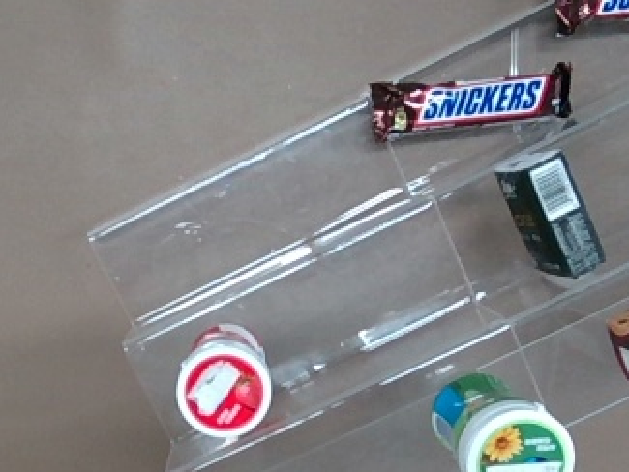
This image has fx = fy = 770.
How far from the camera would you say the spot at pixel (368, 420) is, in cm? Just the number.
58.2
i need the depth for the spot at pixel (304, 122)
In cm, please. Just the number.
57.1
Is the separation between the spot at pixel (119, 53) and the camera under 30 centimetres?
No.
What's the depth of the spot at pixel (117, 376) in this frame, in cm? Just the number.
57.6
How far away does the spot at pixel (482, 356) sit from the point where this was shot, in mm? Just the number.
471
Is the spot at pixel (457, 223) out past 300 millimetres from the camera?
Yes.
